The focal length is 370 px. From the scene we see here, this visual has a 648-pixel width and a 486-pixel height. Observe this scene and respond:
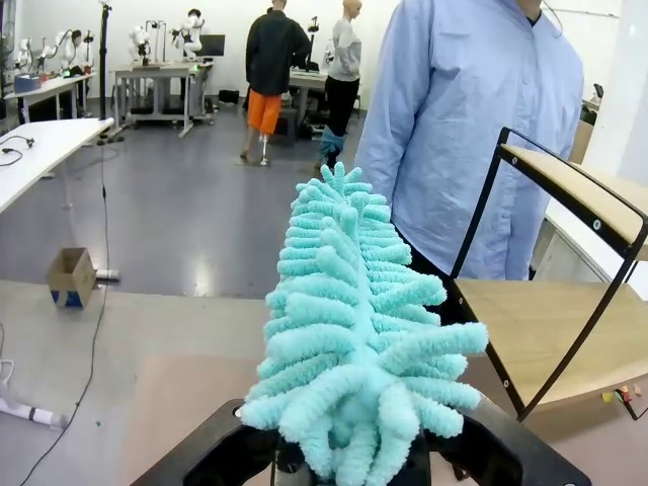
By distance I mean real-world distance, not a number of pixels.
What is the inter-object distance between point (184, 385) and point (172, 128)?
4876 millimetres

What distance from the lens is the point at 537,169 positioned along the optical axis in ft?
0.94

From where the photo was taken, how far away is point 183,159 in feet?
11.78

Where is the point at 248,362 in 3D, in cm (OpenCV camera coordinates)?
(-10.6, 16.0, 49.0)

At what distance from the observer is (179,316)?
1740mm

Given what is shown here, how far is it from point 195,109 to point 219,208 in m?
2.58

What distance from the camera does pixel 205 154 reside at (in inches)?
149.30

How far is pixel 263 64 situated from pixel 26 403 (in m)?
3.16

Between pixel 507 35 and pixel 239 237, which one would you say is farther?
pixel 239 237

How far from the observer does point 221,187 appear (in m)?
3.10

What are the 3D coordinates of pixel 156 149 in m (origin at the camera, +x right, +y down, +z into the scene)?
(-1.914, -1.135, 3.786)

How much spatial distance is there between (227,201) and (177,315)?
1.35m

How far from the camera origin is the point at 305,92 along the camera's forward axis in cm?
471.7

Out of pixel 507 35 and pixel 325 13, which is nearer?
pixel 507 35

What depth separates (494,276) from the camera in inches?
29.31

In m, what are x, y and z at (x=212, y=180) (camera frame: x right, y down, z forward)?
(-1.024, -0.622, 3.212)

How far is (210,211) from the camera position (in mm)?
2740

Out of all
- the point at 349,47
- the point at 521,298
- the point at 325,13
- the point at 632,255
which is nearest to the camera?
the point at 632,255

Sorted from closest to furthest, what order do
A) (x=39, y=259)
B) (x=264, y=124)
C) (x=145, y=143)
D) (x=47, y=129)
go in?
(x=47, y=129) → (x=39, y=259) → (x=264, y=124) → (x=145, y=143)

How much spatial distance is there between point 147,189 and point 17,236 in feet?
4.00

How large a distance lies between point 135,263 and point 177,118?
3.09 m

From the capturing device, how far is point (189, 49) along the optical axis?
4343 mm

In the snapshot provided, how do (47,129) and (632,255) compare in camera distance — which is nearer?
(632,255)
